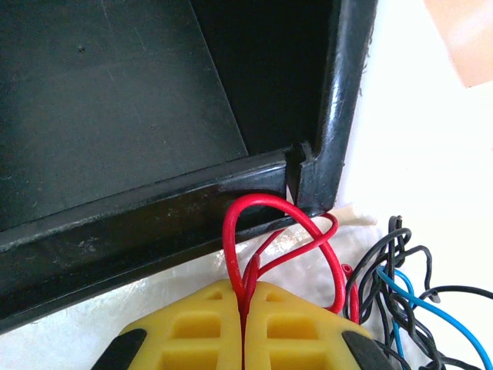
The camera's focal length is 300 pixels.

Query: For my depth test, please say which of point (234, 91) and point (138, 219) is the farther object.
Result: Point (234, 91).
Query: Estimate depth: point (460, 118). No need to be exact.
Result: 15 cm.
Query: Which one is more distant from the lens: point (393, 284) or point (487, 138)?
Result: Point (487, 138).
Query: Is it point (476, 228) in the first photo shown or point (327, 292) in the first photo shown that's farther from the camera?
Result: Point (476, 228) in the first photo shown.
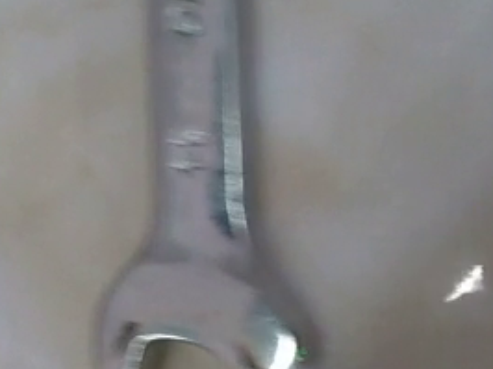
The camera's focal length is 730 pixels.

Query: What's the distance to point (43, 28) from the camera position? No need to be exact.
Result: 11 cm.
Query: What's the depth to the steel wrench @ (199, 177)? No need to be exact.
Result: 10 cm.
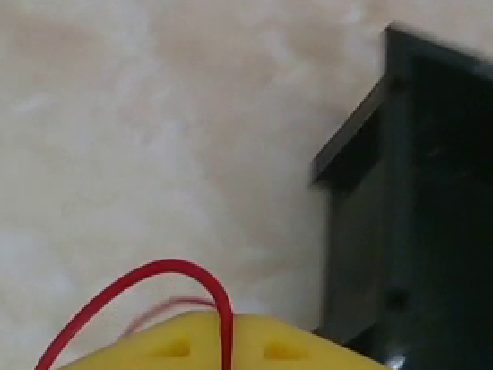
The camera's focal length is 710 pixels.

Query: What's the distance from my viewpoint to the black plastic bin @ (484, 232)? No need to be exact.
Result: 36 cm.
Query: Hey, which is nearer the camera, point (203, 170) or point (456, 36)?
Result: Point (203, 170).
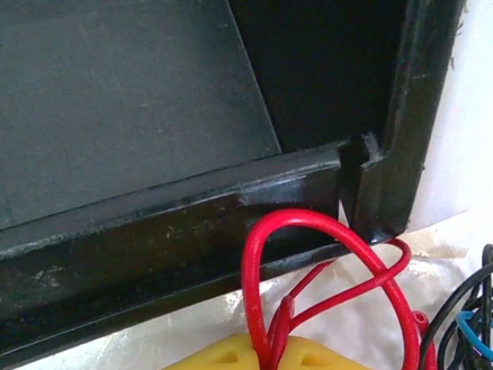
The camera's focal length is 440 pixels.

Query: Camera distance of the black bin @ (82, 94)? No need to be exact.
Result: 12 cm.
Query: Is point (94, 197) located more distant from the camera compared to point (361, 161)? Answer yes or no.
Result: Yes.
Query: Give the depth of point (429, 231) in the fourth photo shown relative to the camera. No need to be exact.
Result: 13 cm.
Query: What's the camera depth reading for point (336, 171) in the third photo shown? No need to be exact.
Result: 33 cm.
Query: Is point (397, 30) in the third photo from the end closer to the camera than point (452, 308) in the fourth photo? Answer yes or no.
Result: Yes.
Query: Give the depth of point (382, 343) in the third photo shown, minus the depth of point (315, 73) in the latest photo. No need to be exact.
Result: 14 cm.
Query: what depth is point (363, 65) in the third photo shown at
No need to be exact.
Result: 39 cm.
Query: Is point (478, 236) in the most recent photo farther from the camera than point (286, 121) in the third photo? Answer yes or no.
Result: No.
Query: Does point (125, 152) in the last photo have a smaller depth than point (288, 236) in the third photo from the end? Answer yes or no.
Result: No.
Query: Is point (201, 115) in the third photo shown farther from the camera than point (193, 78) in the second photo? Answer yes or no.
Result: Yes.
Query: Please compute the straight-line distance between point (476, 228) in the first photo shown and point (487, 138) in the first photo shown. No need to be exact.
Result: 5 cm.
